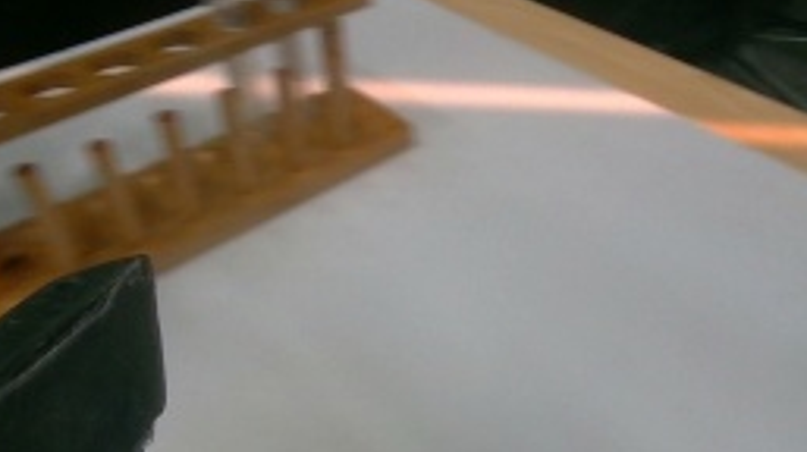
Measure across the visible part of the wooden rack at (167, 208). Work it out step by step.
True size ≈ 10.3 cm
Edges: (105, 49), (176, 261)
Size in the image = sqrt((176 - 105)^2 + (261 - 49)^2) = 224 px
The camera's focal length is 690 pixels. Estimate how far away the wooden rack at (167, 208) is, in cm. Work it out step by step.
Distance = focal length * true size / size in the image = 690 * 10.3 / 224 = 31.7 cm
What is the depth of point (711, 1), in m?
1.587
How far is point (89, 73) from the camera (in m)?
0.303
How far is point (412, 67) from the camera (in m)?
0.474
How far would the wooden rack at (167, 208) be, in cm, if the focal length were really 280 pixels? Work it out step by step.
Distance = focal length * true size / size in the image = 280 * 10.3 / 224 = 12.9 cm
